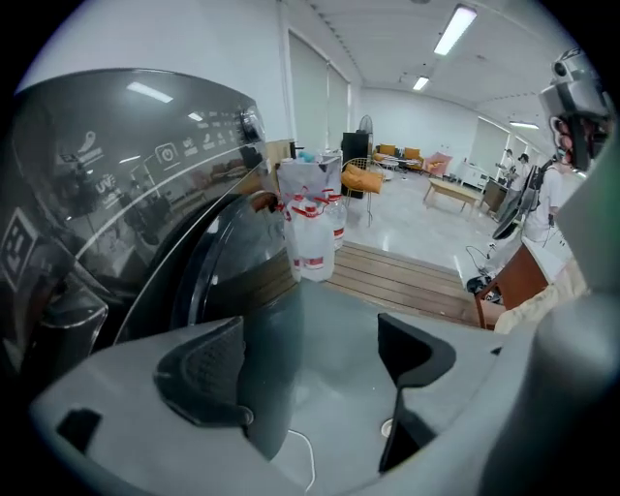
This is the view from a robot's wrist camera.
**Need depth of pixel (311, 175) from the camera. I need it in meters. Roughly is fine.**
About 1.19 m.

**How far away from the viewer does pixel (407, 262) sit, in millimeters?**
Its depth is about 1197 mm.

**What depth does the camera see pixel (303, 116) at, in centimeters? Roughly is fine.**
I'd estimate 182 cm.

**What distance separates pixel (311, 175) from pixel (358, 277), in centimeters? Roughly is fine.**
~92 cm

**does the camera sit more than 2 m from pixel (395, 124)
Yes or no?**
Yes

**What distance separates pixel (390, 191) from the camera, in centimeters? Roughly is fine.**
Approximately 277 cm.

